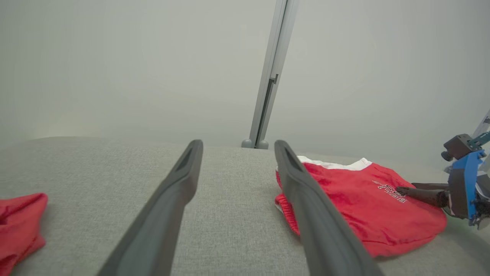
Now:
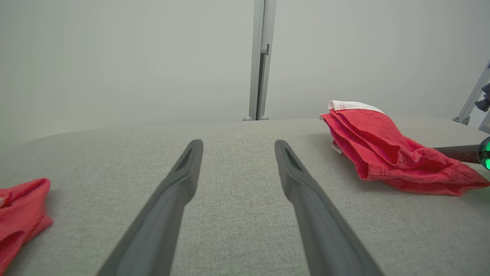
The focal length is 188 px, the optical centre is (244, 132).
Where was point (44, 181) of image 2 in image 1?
[41, 196]
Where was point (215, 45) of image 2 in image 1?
[227, 67]
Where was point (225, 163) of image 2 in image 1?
[224, 198]
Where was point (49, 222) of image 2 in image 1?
[42, 243]
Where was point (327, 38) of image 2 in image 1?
[334, 76]
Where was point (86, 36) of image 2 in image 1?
[102, 41]
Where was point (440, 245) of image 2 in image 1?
out of view
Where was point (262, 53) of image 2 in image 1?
[271, 80]
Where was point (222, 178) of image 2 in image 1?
[220, 215]
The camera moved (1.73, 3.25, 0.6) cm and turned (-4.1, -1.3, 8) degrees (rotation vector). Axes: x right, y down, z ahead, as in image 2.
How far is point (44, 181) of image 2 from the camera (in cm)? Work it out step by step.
In image 1: (41, 196)
Lens distortion: too large to triangulate
Depth by eye ≈ 20.5 cm
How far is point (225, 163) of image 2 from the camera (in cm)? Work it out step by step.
In image 1: (224, 198)
Lens distortion: small
Without the rotation = (224, 198) rotated by (4.1, 1.3, -8) degrees = (237, 185)
Shift in y = 185 - 163 = 22 px
Pixels from centre = 185 - 132 = 53 px
Depth = (focal length * move down - pixels from centre * move ahead) / shift = (188 * 3.25 - 53 * 0.6) / 22 = (611 - 31.8) / 22 = 579.2 / 22 = 26.3 cm
